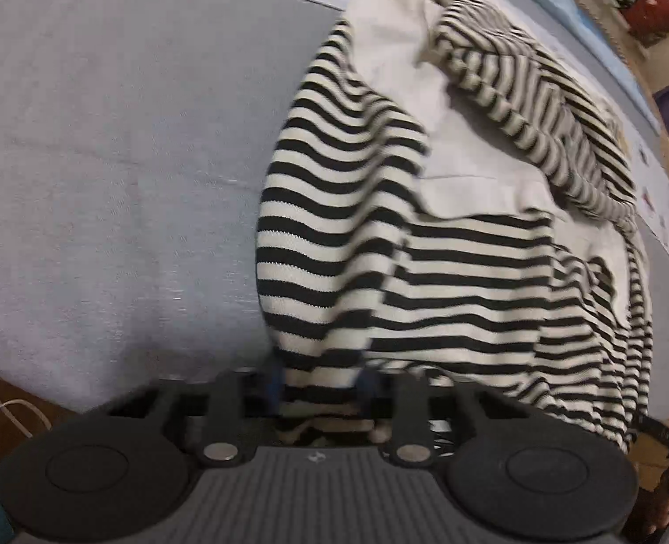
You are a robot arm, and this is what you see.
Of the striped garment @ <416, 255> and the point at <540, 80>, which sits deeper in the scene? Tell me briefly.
That would be the point at <540, 80>.
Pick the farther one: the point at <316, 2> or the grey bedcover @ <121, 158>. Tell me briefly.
I think the point at <316, 2>.
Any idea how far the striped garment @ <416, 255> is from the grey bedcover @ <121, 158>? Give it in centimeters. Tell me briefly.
Estimated: 18.9 cm.
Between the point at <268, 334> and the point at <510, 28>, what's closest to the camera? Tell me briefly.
The point at <268, 334>, it seems.
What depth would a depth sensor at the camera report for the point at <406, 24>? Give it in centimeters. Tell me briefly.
24.0 cm.
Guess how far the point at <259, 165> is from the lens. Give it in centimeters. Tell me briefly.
I'd estimate 18.2 cm.
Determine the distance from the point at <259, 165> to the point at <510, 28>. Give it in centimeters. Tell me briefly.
Estimated: 32.5 cm.
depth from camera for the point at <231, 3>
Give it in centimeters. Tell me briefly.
Somewhere near 19.1 cm.
